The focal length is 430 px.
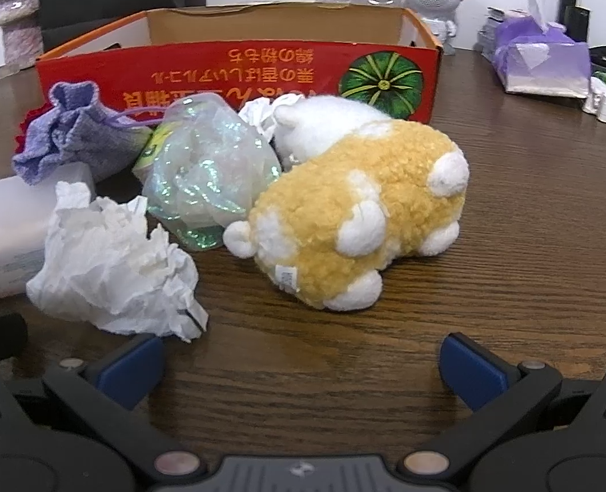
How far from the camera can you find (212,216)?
7.05 inches

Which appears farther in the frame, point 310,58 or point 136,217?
point 310,58

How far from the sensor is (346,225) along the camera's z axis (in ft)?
0.470

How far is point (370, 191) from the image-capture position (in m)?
0.151

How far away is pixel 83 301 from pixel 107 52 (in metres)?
0.219

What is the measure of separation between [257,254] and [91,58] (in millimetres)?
236

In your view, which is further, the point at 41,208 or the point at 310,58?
the point at 310,58

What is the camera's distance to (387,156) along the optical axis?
0.542ft

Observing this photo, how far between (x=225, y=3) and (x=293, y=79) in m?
0.423

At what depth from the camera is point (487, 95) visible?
0.394m

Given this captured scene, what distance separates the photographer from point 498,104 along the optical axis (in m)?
0.375

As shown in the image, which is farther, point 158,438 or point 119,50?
point 119,50

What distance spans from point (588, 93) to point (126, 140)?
0.449 meters

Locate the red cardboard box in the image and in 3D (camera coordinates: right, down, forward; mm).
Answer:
(240, 79), at (-44, -118, 282)

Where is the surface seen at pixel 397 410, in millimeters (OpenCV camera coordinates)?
(33, 57, 137)

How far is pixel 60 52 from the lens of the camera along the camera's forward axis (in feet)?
1.013

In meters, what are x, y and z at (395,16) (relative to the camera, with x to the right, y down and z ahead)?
(0.106, -0.262, 0.428)

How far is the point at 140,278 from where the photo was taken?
0.152 meters
